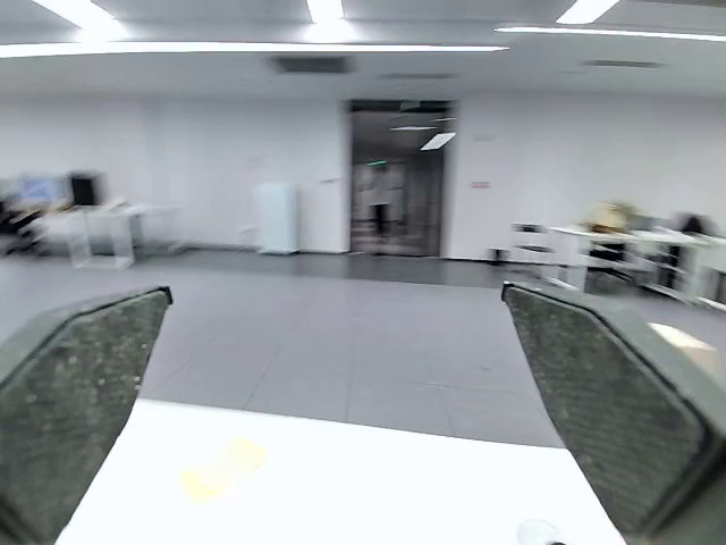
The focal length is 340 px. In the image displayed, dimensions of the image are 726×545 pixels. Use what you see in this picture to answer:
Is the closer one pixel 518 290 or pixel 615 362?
pixel 615 362

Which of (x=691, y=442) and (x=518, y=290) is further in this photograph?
(x=518, y=290)

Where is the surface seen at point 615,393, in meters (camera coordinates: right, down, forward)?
(0.051, 0.021, 0.067)

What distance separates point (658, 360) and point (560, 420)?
26mm

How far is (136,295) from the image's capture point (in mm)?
88

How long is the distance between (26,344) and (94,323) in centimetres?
1.2

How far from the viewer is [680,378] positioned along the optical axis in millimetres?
61

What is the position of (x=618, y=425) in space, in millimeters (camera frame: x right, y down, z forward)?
(52, 28, 68)

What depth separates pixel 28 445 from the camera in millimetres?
64

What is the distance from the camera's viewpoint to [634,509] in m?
0.068

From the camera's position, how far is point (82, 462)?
0.075 meters

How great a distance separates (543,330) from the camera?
0.273 ft

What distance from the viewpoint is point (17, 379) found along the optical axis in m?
0.061

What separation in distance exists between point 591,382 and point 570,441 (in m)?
0.017

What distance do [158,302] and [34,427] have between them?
1.53 inches

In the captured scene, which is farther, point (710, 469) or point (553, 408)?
point (553, 408)

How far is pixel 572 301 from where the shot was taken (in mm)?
76

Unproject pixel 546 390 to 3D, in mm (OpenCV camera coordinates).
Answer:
(46, 26, 84)

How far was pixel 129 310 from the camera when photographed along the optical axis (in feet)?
0.275

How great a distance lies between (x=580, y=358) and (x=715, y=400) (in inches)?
0.82
